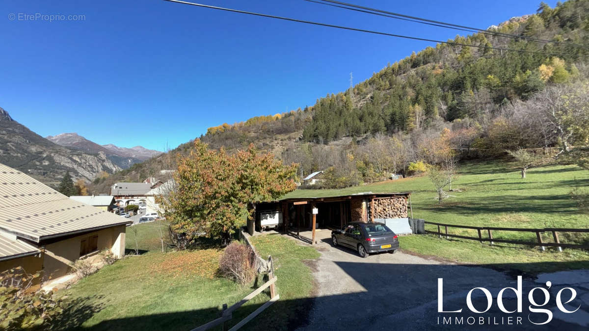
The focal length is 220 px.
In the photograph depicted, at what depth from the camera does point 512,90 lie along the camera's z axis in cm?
6562

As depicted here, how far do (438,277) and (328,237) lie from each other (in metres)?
8.76

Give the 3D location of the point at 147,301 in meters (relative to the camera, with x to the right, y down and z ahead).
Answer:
(-5.44, 5.05, 8.32)

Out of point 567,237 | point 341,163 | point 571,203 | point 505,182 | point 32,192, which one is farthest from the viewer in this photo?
point 341,163

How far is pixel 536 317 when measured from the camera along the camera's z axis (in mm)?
5223

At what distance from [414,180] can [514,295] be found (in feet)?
130

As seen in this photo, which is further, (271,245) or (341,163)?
(341,163)

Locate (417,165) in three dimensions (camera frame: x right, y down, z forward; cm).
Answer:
(2704, -11, 4925)

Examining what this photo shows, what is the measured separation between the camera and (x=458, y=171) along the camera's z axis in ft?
141

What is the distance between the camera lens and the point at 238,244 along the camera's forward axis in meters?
11.4

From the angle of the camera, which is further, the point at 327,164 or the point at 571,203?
the point at 327,164

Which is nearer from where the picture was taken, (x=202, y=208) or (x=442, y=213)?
(x=202, y=208)

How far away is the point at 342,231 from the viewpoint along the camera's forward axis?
1304 cm

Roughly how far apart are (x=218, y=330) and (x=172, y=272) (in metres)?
7.77

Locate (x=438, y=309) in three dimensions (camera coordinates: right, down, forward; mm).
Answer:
(3794, 3801, 5941)

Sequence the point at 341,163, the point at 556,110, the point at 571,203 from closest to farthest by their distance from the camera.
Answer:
the point at 571,203
the point at 556,110
the point at 341,163

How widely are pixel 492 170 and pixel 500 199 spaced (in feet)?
71.8

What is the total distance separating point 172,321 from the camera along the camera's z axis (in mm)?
6688

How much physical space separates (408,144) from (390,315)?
193 feet

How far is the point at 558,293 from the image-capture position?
6.12m

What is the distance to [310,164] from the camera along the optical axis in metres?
76.0

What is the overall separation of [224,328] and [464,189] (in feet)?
112

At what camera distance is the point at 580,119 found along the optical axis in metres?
10.4
